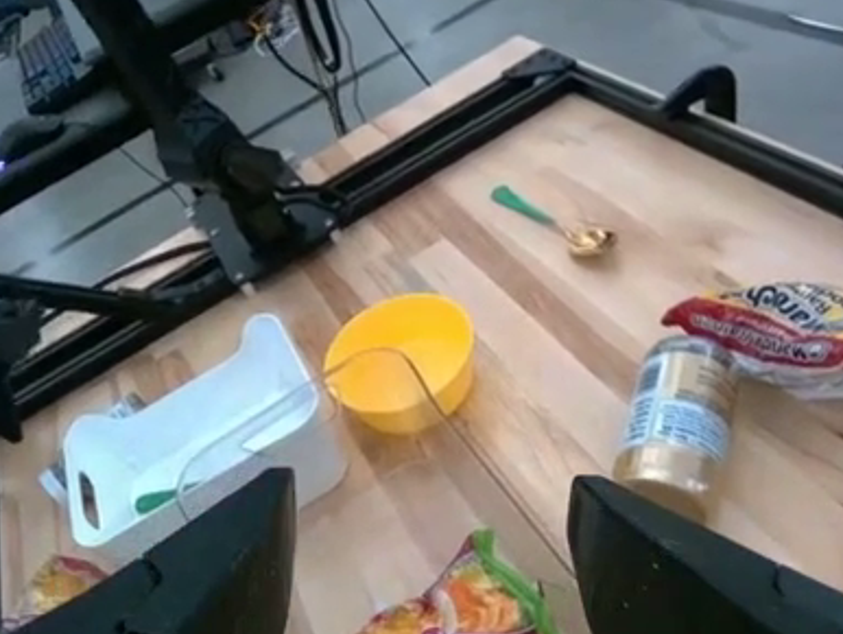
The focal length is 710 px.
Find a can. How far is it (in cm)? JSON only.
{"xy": [671, 455], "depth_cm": 39.8}
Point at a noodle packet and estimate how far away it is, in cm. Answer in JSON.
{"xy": [822, 342], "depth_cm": 39.0}
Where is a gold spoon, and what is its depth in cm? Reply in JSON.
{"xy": [590, 239], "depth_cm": 60.3}
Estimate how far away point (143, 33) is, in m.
0.582
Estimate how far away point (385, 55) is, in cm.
303.1
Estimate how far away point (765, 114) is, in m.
1.968
